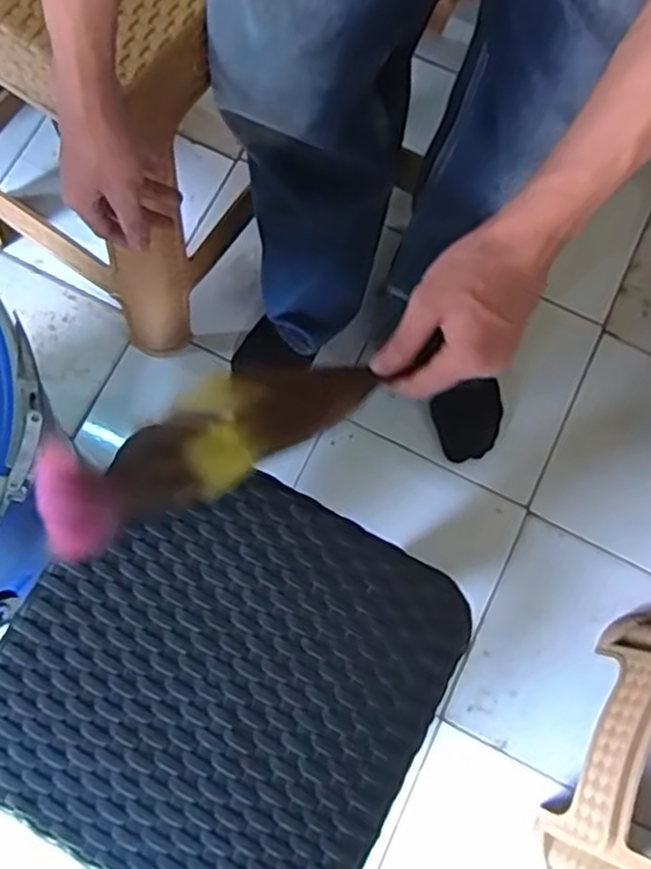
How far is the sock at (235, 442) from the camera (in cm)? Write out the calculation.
Opposite edges: (35, 496), (442, 343)
True size ≈ 30.4 cm
Size in the image = sqrt((442 - 35)^2 + (496 - 343)^2) = 435 px
Focal length ≈ 730 px
Depth = focal length * true size / size in the image = 730 * 30.4 / 435 = 51.0 cm
